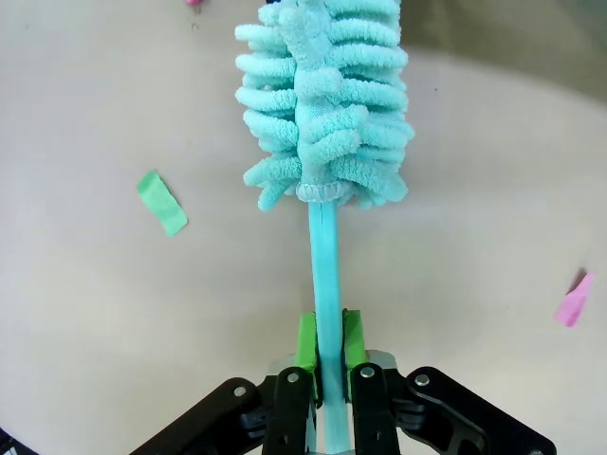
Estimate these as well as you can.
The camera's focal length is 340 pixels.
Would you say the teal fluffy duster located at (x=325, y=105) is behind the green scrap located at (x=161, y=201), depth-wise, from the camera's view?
no

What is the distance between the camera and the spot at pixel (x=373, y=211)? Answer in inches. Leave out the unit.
7.6

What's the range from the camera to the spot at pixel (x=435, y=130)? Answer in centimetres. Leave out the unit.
18.6

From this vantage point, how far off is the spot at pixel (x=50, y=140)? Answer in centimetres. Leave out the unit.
20.5

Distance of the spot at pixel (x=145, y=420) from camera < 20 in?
yes

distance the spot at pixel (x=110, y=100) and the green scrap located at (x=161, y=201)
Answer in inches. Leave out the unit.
3.3

